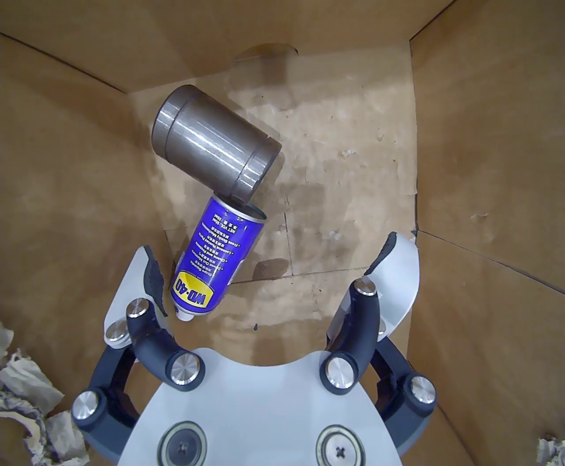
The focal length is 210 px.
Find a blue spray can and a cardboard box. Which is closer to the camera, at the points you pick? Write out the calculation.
Blue spray can: at (215, 261), depth ≈ 14.6 cm
Cardboard box: at (486, 155), depth ≈ 10.6 cm
Comparison: 10.6 < 14.6
Closer to the camera: cardboard box
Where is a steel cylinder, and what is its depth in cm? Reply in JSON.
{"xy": [215, 145], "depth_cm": 12.1}
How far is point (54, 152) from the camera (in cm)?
10.3
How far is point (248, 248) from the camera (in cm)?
15.1
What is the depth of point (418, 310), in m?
0.186
